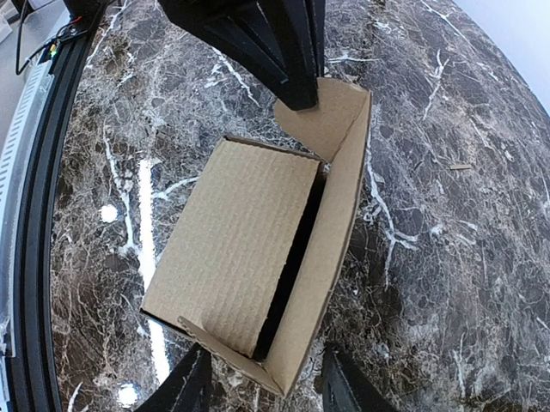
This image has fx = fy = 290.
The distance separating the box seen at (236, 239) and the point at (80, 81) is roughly 15.1 inches.
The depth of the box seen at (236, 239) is 5.3 inches.
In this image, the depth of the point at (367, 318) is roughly 8.5 inches.
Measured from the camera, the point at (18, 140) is 12.0 inches away.
